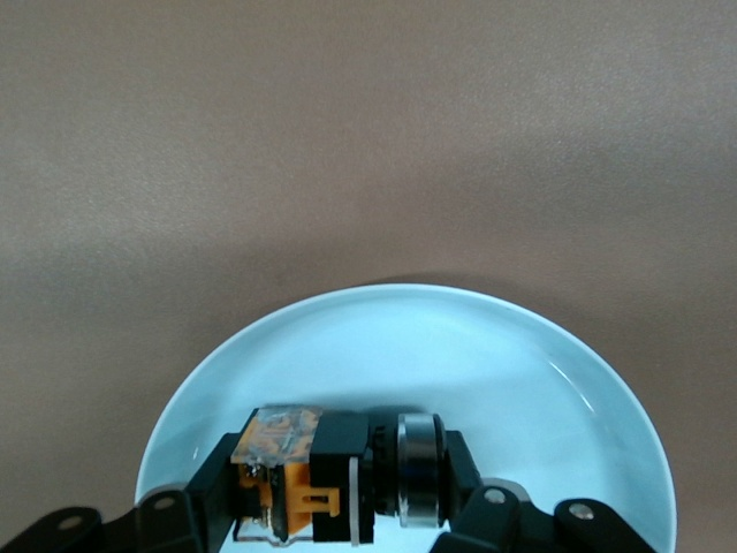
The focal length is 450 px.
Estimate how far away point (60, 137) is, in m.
0.15
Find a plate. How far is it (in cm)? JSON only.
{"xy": [548, 419], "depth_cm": 15.6}
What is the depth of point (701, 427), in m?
0.16
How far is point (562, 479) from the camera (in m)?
0.16
